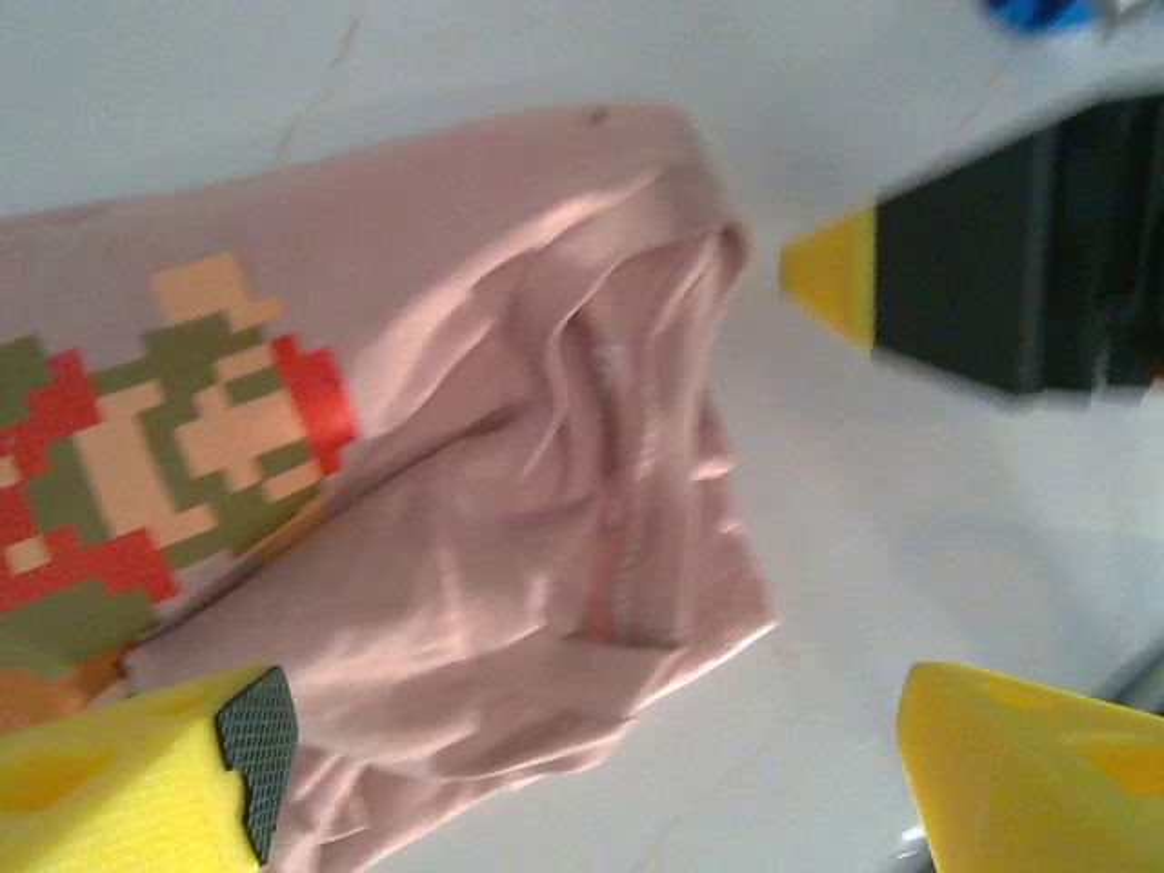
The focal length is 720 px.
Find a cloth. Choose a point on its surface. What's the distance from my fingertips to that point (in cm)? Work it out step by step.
Where the fingertips would meet: pixel (595, 701), depth ≈ 9.4 cm
Cloth: pixel (413, 355), depth ≈ 20.6 cm
Forward = object depth - fingertip depth = 20.6 - 9.4 = 11.2 cm
Right of the fingertips ≈ -5.0 cm
Down from the fingertips ≈ -5.8 cm
Distance = √(forward² + right² + down²) = √(11.2² + (-5.0)² + (-5.8)²) = 13.6 cm
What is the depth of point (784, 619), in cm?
29.8
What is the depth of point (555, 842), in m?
0.26
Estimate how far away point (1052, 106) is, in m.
0.38
